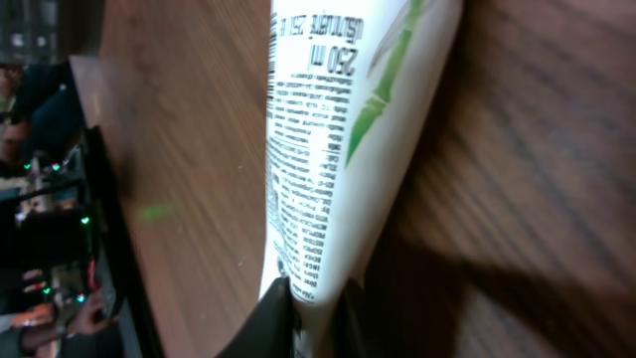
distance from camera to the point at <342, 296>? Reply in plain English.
The camera sees the point at <342, 296> at a depth of 85 mm.
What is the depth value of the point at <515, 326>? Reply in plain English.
Looking through the camera, the point at <515, 326> is about 90 mm away.
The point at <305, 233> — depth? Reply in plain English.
Measured from the camera, the point at <305, 233> is 86 mm away.
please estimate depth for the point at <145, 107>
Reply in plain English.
The camera's distance to the point at <145, 107> comes out to 305 mm.
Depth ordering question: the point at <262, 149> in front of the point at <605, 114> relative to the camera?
No
